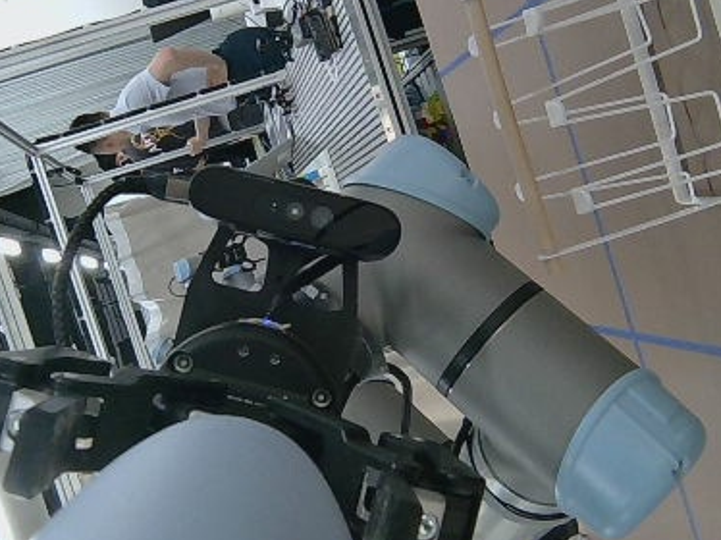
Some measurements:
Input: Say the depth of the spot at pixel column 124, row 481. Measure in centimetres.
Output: Approx. 15.9 centimetres.
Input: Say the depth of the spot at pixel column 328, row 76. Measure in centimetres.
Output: Approx. 239.4 centimetres.
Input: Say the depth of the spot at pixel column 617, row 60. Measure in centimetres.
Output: Approx. 87.4 centimetres.
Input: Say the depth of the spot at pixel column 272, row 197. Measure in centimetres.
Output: Approx. 35.1 centimetres.
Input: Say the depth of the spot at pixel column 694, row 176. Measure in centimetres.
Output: Approx. 81.8 centimetres.
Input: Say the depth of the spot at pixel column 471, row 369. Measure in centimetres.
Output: Approx. 44.1 centimetres.
